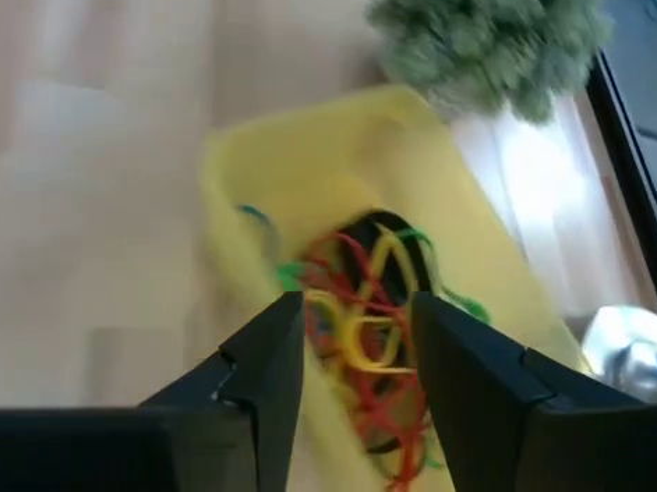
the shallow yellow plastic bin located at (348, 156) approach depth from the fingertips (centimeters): 18
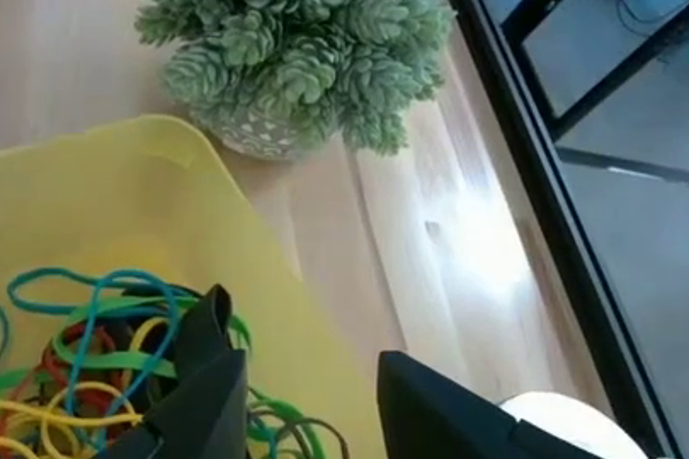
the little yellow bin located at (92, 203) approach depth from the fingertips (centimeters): 13
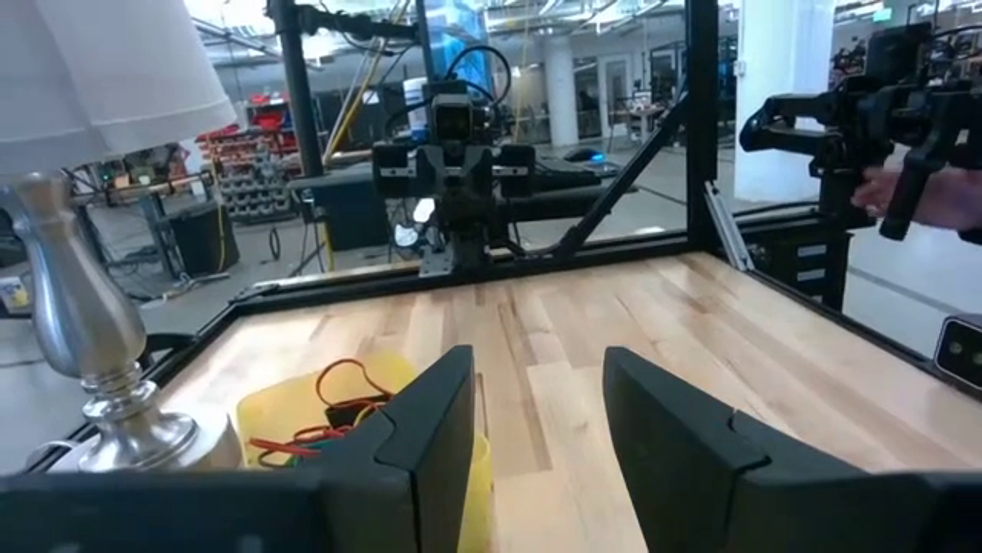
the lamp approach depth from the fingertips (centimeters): 17
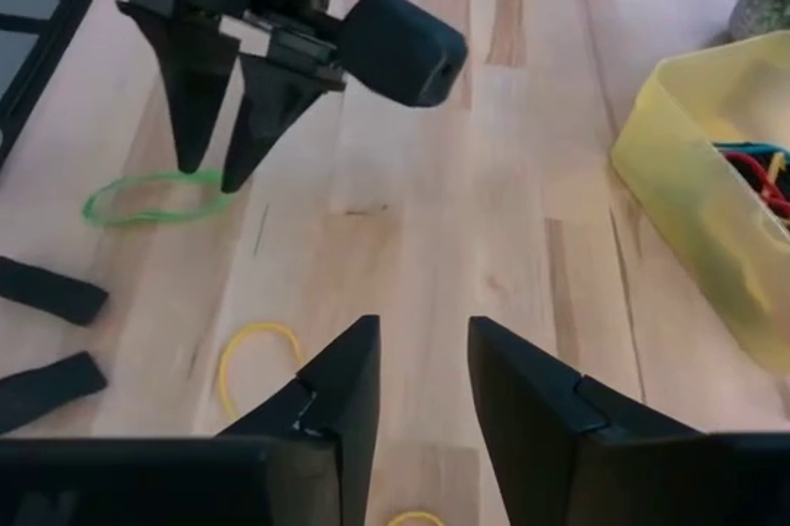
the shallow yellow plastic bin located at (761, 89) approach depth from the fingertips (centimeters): 24
